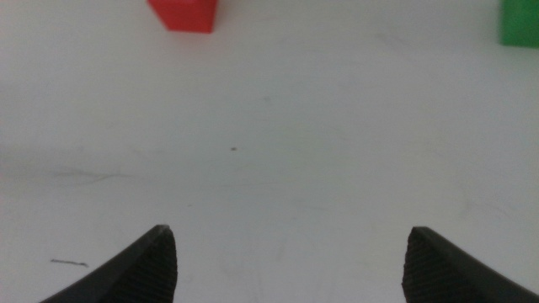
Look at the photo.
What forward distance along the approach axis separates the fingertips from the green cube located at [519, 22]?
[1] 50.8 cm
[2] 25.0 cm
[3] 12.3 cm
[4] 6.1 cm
2
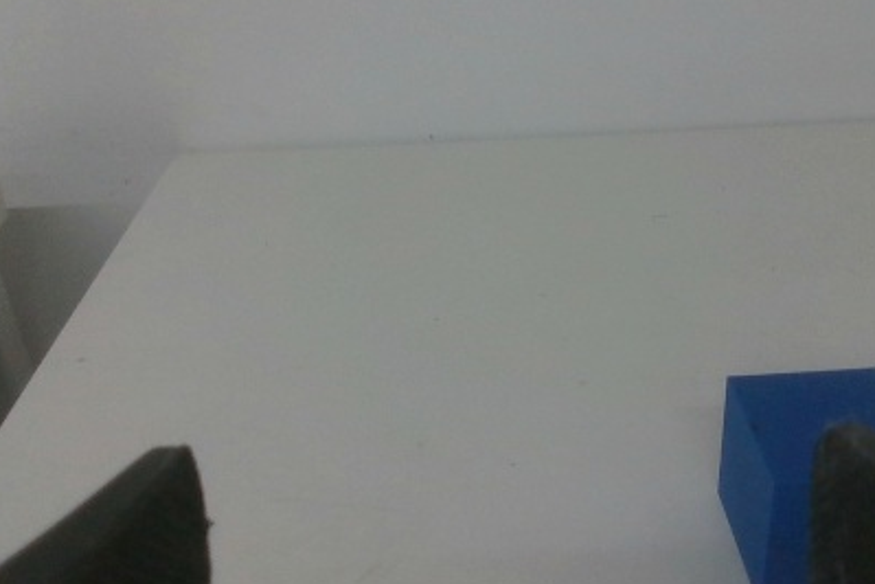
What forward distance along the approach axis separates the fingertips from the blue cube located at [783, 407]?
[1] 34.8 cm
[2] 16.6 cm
2
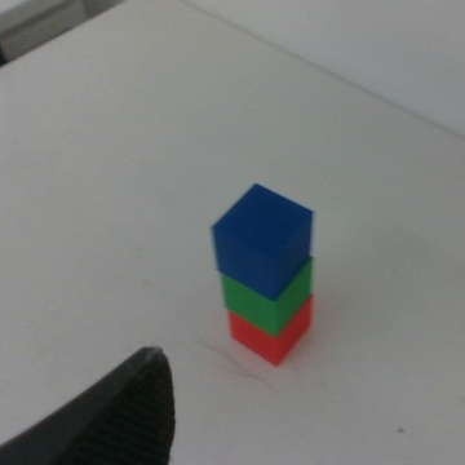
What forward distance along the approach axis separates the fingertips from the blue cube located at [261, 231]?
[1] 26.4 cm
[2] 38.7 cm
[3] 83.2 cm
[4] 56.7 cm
1
